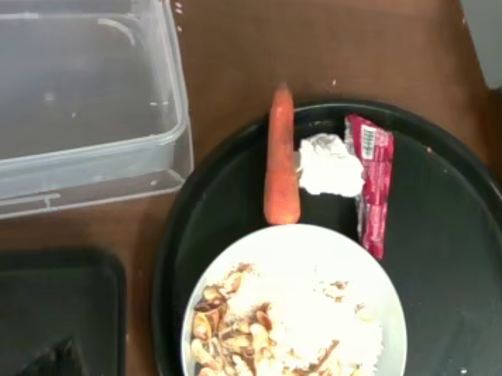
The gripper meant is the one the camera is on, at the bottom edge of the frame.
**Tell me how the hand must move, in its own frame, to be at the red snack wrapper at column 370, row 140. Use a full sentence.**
Move 0.058 metres to the right, 0.074 metres down and 0.354 metres forward.

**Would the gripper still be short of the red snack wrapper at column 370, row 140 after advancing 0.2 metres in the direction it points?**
yes

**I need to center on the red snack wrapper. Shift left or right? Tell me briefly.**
Looks like right.

